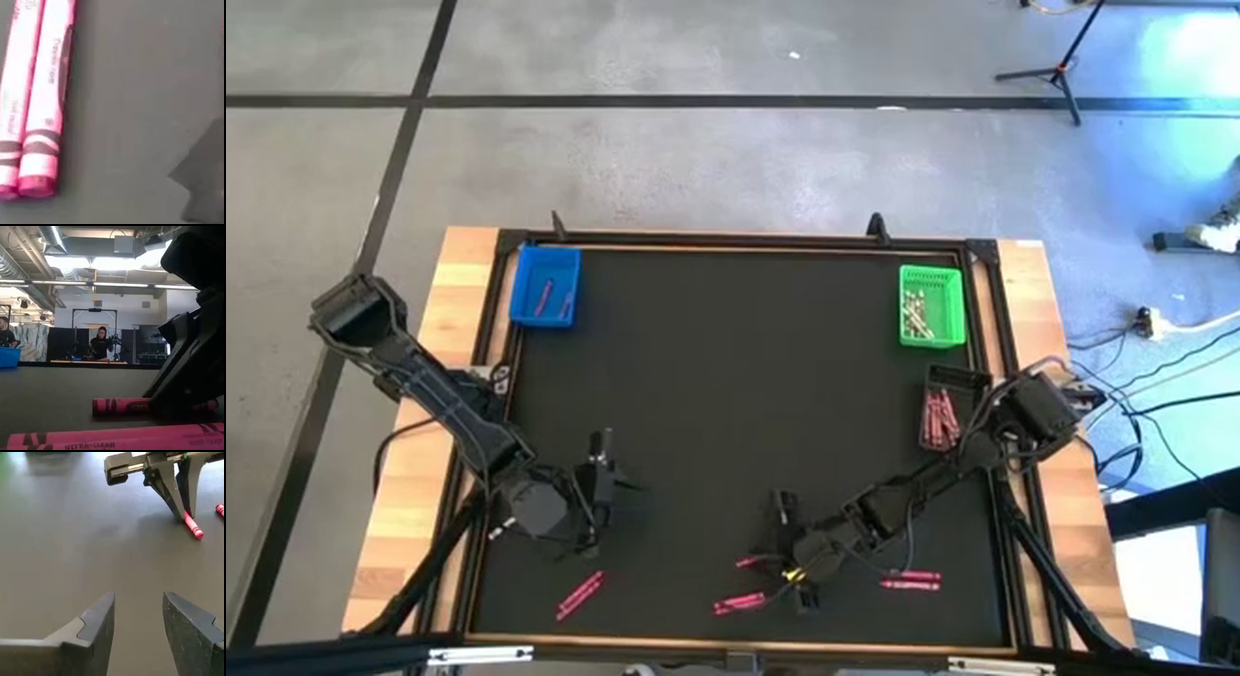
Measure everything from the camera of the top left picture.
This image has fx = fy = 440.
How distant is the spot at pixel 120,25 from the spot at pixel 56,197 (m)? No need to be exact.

about 0.05 metres

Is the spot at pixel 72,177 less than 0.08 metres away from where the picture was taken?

no

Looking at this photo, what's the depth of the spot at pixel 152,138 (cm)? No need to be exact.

about 11 centimetres

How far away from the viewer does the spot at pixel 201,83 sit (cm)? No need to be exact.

about 12 centimetres

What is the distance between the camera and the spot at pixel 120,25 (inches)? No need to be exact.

about 5 inches

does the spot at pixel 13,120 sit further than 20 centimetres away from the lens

no

